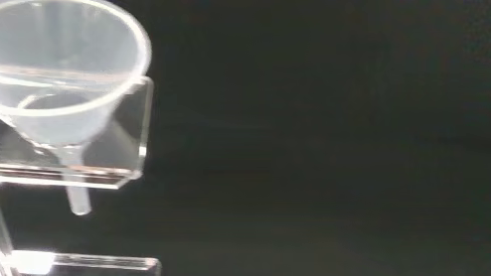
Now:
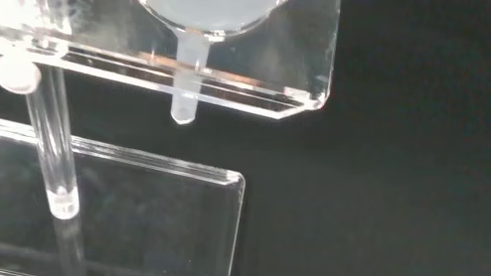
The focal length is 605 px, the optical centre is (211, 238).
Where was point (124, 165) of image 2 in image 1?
[65, 266]
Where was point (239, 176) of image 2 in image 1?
[155, 261]
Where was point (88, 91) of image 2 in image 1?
[34, 217]
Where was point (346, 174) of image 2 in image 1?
[242, 247]
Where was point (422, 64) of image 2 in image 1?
[294, 160]
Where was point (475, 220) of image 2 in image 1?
[349, 267]
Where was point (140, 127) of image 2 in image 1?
[76, 237]
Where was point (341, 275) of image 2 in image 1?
out of view
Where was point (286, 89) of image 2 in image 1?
[121, 170]
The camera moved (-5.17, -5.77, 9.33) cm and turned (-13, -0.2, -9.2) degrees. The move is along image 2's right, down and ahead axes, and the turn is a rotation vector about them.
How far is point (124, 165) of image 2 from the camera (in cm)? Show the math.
Match in image 1: (65, 266)
Lens distortion: small
Corrected for the turn = (65, 266) rotated by (13, 0.2, 9.2) degrees = (73, 104)
Shift in y = 104 - 165 = -61 px
Pixels from centre = 104 - 238 = -134 px
Depth = (focal length × move down - pixels from centre × move ahead) / shift = (605 × (-5.77) - (-134) × 9.33) / (-61) = (-3490.85 - (-1250.22)) / (-61) = -2240.63 / (-61) = 36.7 cm
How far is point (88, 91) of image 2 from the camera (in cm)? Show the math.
Match in image 1: (34, 217)
Lens distortion: small
Corrected for the turn = (34, 217) rotated by (13, 0.2, 9.2) degrees = (46, 47)
Shift in y = 47 - 91 = -44 px
Pixels from centre = 47 - 238 = -191 px
Depth = (focal length × move down - pixels from centre × move ahead) / shift = (605 × (-5.77) - (-191) × 9.33) / (-44) = (-3490.85 - (-1782.03)) / (-44) = -1708.82 / (-44) = 38.8 cm
